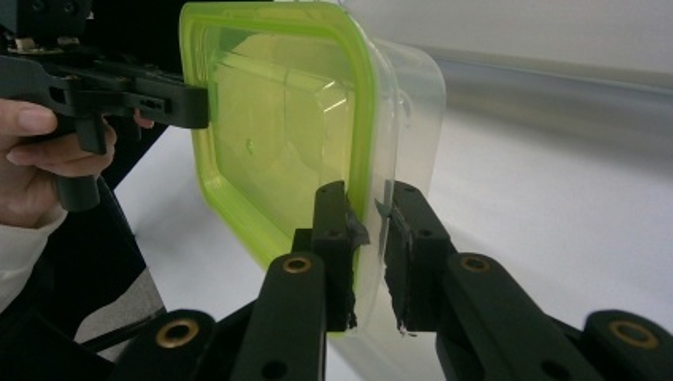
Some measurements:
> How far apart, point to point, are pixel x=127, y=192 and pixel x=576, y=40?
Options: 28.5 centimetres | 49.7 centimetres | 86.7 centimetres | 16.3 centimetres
49.7 centimetres
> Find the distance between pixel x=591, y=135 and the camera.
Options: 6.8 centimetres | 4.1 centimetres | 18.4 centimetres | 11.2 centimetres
18.4 centimetres
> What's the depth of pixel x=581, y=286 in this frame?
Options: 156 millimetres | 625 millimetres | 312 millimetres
156 millimetres
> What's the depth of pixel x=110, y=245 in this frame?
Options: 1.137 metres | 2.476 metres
1.137 metres
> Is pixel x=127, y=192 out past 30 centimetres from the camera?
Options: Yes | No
Yes
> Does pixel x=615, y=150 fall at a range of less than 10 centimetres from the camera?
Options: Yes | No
No
